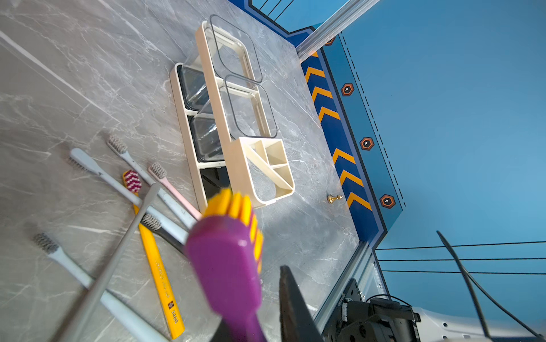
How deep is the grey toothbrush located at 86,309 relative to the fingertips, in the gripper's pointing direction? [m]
0.04 m
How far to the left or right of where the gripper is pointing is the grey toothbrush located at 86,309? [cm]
left: 16 cm
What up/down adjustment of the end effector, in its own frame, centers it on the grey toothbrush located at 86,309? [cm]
down: 9 cm
